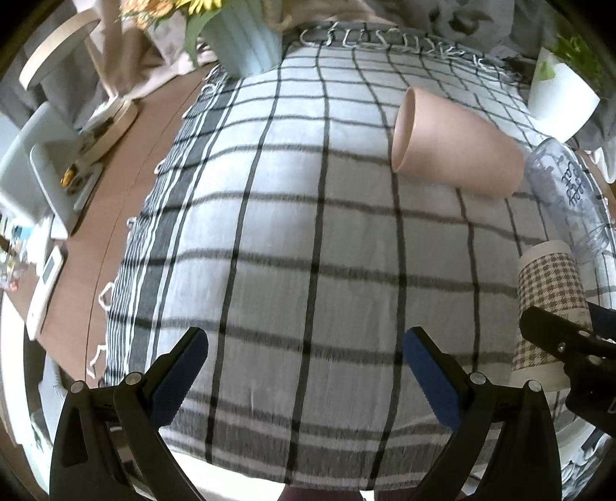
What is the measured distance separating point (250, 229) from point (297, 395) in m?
0.121

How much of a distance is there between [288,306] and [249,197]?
95mm

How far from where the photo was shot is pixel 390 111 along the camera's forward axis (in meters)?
0.211

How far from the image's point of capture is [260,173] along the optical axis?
192 millimetres

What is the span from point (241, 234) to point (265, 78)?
26.6 cm

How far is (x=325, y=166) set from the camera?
18.7 centimetres

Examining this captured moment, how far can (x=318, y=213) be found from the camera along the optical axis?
17.2 centimetres

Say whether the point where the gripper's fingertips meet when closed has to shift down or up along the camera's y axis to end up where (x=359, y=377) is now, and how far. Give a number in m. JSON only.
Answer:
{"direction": "down", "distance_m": 0.036}

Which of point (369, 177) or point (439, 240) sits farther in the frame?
point (369, 177)

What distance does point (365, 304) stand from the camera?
14.6cm

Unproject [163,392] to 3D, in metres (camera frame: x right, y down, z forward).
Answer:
(-0.050, 0.046, 0.063)

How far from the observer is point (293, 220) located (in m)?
0.173

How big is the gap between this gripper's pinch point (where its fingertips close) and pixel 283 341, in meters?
0.024

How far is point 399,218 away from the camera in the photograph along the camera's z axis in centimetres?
16.4

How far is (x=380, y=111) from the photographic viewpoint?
0.212 meters

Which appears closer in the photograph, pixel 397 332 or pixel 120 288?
pixel 397 332

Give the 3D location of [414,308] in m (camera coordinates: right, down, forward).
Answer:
(0.071, 0.030, 0.141)

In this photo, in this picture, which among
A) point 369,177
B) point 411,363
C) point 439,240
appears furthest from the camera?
point 369,177

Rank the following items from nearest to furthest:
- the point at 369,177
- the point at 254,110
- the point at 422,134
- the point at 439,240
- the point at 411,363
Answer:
the point at 411,363 → the point at 422,134 → the point at 439,240 → the point at 369,177 → the point at 254,110

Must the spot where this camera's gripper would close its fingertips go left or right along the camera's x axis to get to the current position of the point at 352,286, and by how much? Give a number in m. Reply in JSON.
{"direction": "right", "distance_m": 0.031}

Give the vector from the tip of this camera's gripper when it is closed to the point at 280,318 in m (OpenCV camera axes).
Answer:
(-0.016, 0.002, 0.018)

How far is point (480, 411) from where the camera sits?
0.045 m

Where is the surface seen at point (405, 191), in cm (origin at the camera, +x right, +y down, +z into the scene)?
(8.0, -5.6, 17.2)

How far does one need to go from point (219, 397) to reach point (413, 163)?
0.207 meters

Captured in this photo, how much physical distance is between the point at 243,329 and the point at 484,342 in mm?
170

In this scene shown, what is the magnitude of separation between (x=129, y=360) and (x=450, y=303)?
0.840 ft

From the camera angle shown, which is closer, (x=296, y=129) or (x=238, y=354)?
(x=238, y=354)
